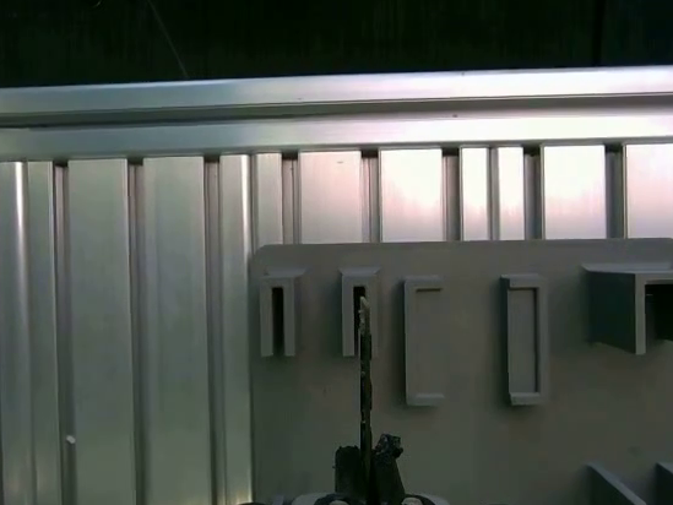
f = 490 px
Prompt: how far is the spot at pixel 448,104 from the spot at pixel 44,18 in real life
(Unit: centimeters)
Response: 120.1

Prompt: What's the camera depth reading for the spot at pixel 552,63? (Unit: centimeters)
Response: 104.3

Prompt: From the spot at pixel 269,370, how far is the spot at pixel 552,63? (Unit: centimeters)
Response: 105.2

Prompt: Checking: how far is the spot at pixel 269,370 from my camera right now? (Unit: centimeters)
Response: 23.8

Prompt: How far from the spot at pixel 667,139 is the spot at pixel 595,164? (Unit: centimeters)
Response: 3.8

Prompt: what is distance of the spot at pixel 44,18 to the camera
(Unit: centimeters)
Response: 109.0

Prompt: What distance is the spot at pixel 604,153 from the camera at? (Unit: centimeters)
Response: 23.9

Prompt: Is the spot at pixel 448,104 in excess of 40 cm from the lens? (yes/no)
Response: no

